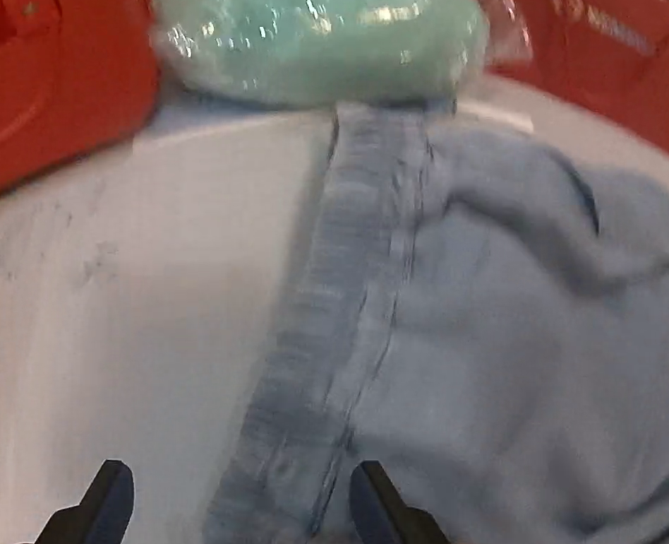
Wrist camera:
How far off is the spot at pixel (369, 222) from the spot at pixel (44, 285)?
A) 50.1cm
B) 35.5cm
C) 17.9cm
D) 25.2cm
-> C
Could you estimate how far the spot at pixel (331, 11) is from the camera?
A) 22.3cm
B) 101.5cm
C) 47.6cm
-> A
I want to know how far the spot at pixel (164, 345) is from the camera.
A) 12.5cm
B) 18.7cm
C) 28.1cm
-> B
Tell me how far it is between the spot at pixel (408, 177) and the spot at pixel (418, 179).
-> 0.5cm
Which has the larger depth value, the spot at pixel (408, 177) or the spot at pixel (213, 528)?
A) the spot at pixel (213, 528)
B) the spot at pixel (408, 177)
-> B
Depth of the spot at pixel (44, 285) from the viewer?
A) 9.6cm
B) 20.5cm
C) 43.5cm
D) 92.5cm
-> B
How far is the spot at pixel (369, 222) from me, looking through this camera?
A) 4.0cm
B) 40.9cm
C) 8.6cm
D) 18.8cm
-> D
